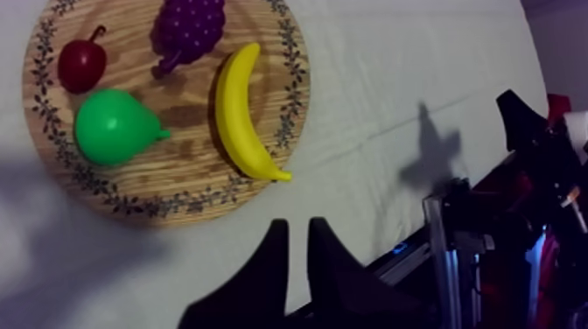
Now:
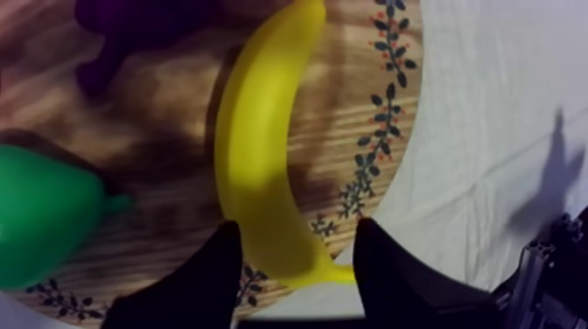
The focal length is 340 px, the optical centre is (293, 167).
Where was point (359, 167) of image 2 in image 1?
[283, 121]
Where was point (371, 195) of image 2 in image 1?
[292, 137]
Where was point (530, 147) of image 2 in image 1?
[401, 124]
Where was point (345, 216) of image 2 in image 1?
[279, 147]
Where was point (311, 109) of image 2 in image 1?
[256, 94]
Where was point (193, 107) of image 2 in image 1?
[202, 90]
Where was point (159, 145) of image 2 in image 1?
[185, 108]
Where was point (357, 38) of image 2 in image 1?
[275, 60]
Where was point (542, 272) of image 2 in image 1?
[443, 212]
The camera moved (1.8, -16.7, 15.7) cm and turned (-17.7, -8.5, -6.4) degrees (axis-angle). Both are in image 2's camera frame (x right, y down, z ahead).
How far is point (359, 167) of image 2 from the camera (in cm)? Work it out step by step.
Same point in image 1: (283, 121)
Lens distortion: small
Corrected for the turn = (283, 121) rotated by (17.7, 8.5, 6.4) degrees = (348, 7)
Disparity in y = 7 - 167 = -160 px
Pixels from centre = 7 - 167 = -160 px
Depth = (focal length * move down - pixels from centre * move ahead) / disparity = (340 * (-16.7) - (-160) * 15.7) / (-160) = (-5678 - (-2512)) / (-160) = -3166 / (-160) = 19.8 cm
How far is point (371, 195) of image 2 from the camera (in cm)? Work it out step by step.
Same point in image 1: (292, 137)
Lens distortion: small
Corrected for the turn = (292, 137) rotated by (17.7, 8.5, 6.4) degrees = (355, 27)
Disparity in y = 27 - 195 = -168 px
Pixels from centre = 27 - 167 = -140 px
Depth = (focal length * move down - pixels from centre * move ahead) / disparity = (340 * (-16.7) - (-140) * 15.7) / (-168) = (-5678 - (-2198)) / (-168) = -3480 / (-168) = 20.7 cm
